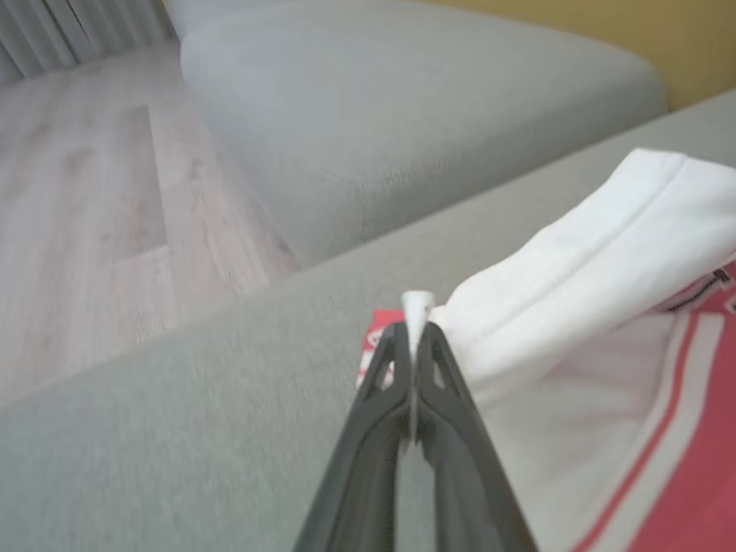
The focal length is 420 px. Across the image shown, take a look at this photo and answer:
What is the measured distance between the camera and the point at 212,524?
175mm

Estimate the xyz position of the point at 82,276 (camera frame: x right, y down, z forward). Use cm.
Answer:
(-65.4, 0.1, 102.0)

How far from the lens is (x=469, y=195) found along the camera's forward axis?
489mm

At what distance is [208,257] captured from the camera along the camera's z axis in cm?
98.8

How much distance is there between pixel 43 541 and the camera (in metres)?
0.19

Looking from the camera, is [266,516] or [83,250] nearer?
[266,516]

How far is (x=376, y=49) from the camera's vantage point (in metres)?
0.69

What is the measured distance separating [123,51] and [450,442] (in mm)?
3520

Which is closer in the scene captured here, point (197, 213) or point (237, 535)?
point (237, 535)

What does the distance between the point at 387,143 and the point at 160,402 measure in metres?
0.36

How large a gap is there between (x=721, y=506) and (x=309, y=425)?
0.17 metres

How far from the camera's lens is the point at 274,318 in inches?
10.74

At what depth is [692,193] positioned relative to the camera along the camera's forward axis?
127 millimetres

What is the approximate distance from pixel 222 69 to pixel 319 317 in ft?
2.56

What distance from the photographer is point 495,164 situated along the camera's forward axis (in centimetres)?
49.5

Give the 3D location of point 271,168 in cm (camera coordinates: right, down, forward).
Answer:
(-13.8, -15.5, 63.6)

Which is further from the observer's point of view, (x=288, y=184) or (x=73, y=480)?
(x=288, y=184)
